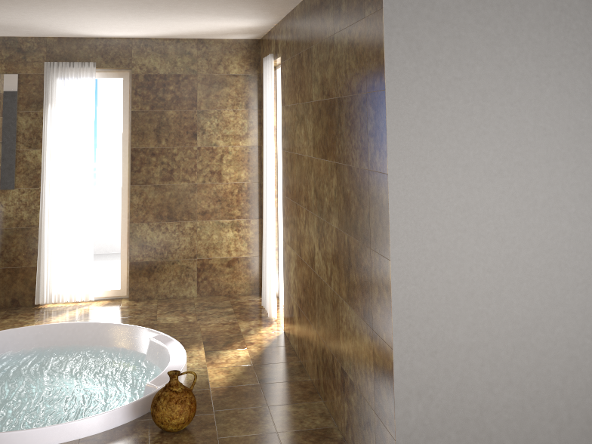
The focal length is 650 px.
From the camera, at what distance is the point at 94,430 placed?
358cm

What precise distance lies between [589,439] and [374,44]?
6.33ft

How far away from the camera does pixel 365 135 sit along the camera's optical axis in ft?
10.1

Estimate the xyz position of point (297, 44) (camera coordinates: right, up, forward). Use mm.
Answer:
(11, 1255, 4565)

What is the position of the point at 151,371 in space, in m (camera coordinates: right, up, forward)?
(-0.93, -0.92, 4.54)

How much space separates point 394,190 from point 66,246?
433 cm

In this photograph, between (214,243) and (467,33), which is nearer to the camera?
(467,33)

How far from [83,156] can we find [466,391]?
4.37 metres

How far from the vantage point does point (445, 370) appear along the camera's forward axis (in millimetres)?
2981

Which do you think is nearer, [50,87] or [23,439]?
[23,439]

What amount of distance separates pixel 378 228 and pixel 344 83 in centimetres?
84

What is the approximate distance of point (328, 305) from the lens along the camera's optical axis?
13.2 ft

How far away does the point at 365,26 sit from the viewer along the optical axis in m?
2.98

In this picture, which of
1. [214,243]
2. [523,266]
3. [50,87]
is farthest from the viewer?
[214,243]

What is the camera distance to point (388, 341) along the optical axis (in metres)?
2.97

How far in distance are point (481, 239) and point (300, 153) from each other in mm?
1935

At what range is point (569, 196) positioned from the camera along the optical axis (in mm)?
2994

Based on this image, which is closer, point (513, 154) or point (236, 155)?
point (513, 154)

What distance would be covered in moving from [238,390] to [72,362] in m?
1.17

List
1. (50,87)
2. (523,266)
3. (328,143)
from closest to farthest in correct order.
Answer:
(523,266) → (328,143) → (50,87)

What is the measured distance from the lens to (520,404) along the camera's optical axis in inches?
121

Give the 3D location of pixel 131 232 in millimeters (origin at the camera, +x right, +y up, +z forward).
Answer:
(-1572, -90, 6411)

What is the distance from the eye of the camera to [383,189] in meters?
2.88
